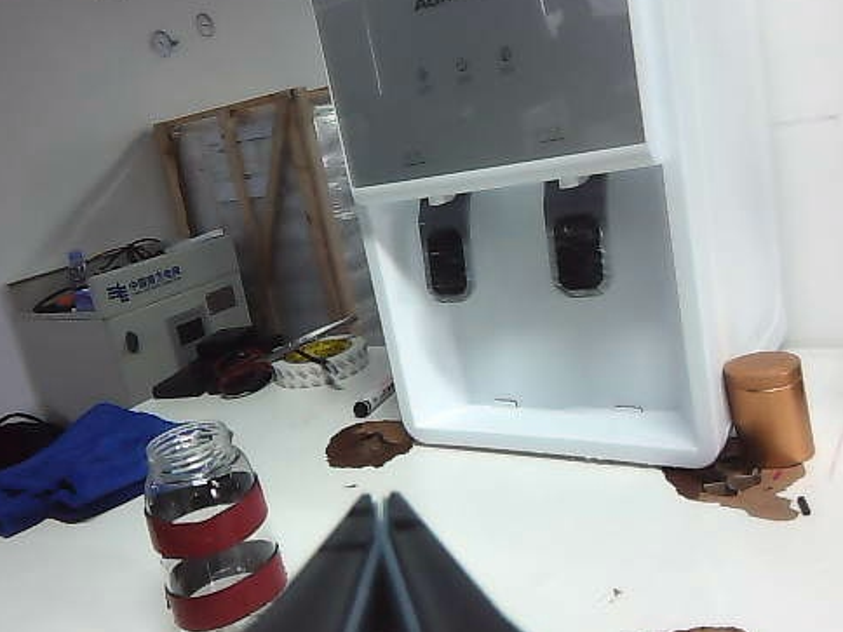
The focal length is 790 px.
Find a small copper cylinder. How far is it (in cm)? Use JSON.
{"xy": [763, 382], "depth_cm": 51.5}
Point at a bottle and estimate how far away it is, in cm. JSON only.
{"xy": [213, 542], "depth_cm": 41.3}
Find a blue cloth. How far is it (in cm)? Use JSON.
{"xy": [89, 472], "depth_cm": 67.0}
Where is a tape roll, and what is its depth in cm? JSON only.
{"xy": [345, 352], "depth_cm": 91.6}
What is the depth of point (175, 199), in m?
2.608
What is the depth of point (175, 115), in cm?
263.1
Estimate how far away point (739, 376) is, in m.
0.521
